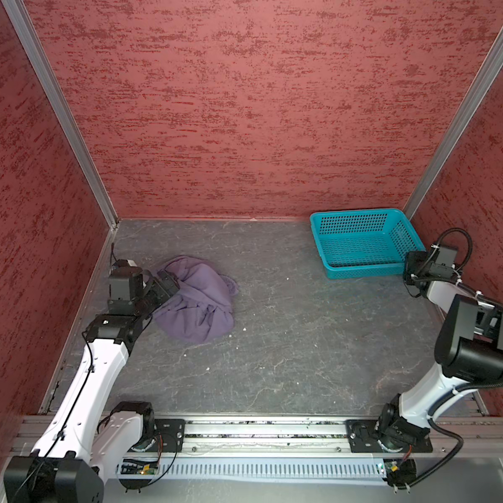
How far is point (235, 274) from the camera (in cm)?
107.5
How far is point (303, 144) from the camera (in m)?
1.000
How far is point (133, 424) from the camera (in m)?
0.618
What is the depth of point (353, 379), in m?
0.854
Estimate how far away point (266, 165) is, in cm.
106.1
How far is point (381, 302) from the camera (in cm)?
100.9
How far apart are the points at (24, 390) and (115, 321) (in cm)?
45.5
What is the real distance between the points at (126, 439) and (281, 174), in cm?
88.6
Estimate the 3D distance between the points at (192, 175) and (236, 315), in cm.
52.1
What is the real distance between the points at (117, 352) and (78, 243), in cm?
65.3
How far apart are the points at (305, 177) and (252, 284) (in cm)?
43.3
